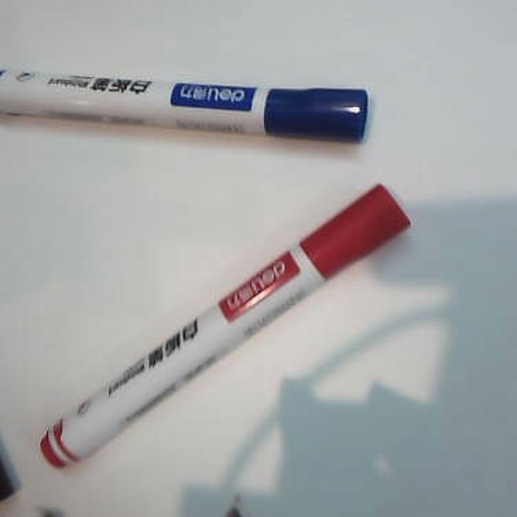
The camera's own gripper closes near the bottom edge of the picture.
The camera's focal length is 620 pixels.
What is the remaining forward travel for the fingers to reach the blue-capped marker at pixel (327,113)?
about 0.129m
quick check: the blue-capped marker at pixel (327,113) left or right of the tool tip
right
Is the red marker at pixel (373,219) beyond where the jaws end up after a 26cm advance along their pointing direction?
no
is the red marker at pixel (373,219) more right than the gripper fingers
yes
